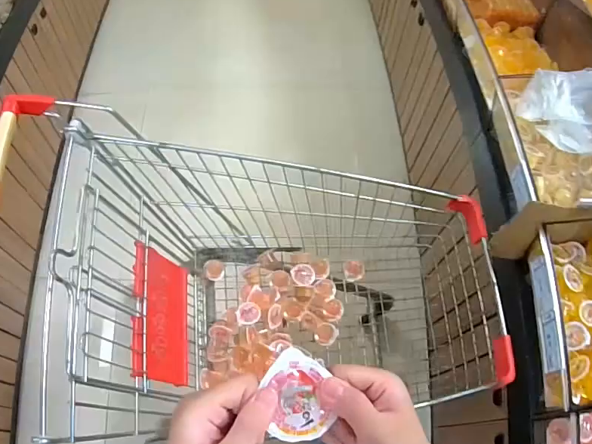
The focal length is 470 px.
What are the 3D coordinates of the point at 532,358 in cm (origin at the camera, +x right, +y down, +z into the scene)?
(46.2, 25.1, 78.1)

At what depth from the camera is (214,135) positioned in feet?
5.359

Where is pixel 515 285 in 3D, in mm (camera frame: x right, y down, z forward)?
(436, 119, 837)

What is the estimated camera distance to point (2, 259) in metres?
1.147

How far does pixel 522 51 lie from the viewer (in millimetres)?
1027

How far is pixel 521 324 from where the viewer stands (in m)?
0.819

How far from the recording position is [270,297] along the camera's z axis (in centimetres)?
96.6

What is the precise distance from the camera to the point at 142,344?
2.183ft

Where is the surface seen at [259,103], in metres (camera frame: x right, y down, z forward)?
(-0.128, -0.444, 1.704)

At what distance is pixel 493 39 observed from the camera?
1057 mm

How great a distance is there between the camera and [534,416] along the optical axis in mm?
705

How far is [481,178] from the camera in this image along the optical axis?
39.83 inches
